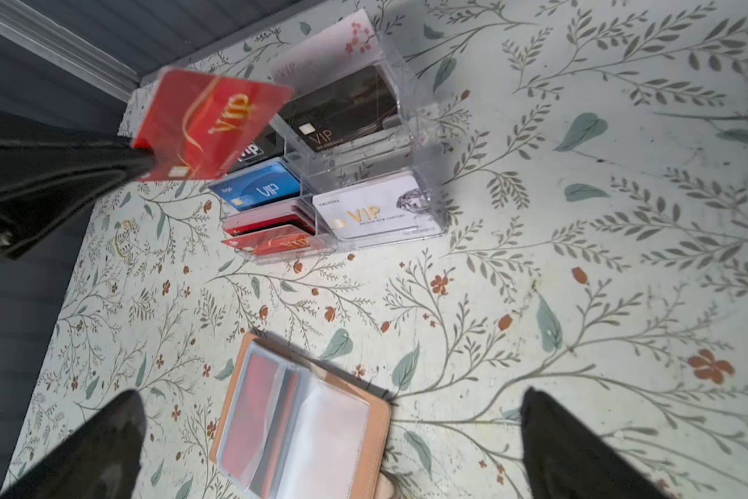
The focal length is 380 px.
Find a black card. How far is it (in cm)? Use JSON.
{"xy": [349, 109], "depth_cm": 27.4}
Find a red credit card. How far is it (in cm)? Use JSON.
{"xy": [208, 113], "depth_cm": 15.8}
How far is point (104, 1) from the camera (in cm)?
59.4
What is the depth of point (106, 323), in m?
0.52
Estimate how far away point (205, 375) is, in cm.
38.3
